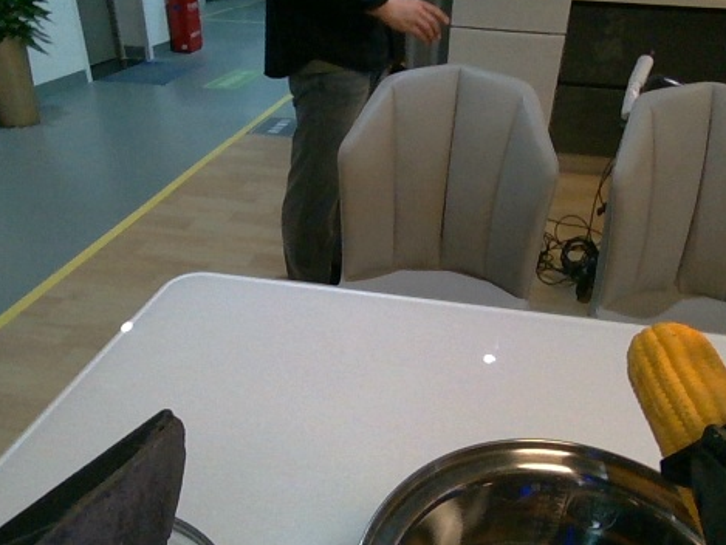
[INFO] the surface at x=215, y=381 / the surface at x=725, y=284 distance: 1270 mm
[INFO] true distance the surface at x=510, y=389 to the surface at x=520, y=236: 744 mm
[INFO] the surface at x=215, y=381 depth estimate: 672 mm
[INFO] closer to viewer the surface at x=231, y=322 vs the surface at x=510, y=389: the surface at x=510, y=389
